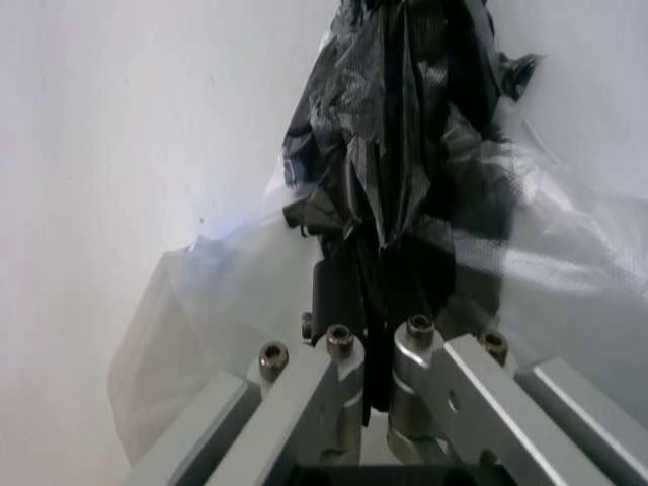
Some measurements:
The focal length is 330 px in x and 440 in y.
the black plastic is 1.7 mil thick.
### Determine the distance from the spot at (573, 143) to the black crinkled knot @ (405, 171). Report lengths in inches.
2.6 inches

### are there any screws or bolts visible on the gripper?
yes, there are a few

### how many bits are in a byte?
eight bits

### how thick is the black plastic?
1.7 mil

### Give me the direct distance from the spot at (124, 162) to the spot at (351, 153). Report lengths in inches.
7.7 inches

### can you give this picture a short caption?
gripper reaching for crumpled plastic

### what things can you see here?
a crumpled black plastic bag, a translucent whitish plastic sheet or bag, a metal gripper and a pale surface.

